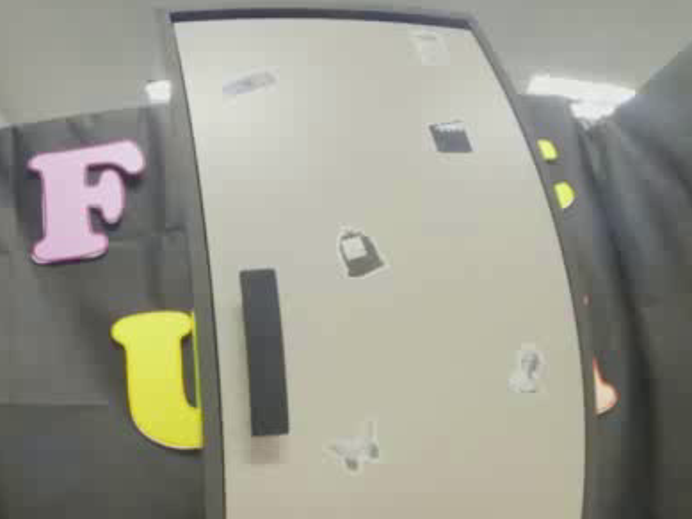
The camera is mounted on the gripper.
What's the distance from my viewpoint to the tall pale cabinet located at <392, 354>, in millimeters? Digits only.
515
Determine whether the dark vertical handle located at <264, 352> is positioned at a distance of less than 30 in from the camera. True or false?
true
